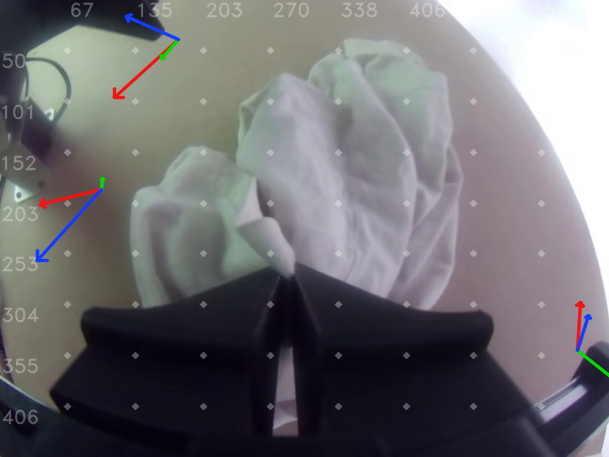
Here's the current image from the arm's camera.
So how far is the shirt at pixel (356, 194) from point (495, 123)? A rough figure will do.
About 28 centimetres.
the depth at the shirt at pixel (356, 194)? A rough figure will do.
About 17 centimetres.
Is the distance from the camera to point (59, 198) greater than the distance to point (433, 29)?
No.
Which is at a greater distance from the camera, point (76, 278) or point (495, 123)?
Point (495, 123).
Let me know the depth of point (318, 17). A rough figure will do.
About 31 centimetres.
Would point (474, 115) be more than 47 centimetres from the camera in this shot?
No.
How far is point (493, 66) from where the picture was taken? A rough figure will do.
About 34 centimetres.
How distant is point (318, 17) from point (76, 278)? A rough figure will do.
About 42 centimetres.
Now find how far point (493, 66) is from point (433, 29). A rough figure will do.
About 12 centimetres.
